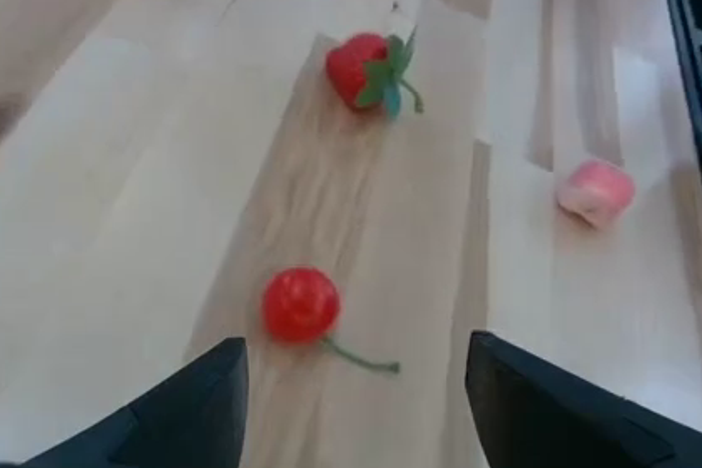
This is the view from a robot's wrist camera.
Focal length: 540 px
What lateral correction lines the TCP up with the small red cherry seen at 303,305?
The lateral shift required before the jaws line up with the small red cherry seen at 303,305 is 0.011 m to the left.
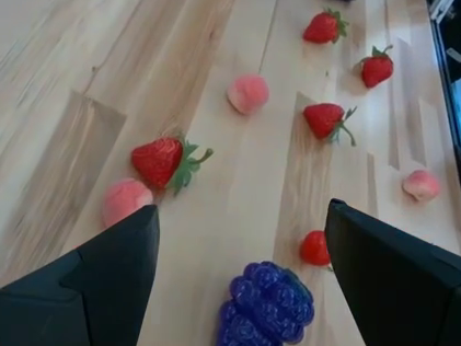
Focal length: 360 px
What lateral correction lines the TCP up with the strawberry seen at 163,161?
The lateral shift required before the jaws line up with the strawberry seen at 163,161 is 0.037 m to the left.
